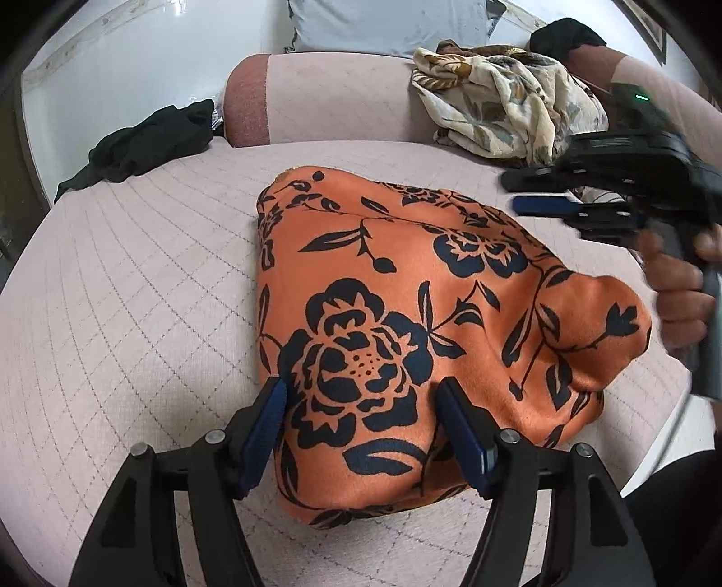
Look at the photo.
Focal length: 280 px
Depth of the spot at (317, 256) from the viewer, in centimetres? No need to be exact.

15 cm

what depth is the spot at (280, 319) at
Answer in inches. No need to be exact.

5 in

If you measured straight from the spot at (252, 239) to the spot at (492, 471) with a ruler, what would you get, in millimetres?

266 mm

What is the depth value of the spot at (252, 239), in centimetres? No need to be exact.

25 cm

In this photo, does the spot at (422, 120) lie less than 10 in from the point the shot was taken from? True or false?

False

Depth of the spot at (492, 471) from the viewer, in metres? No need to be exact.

0.06 m

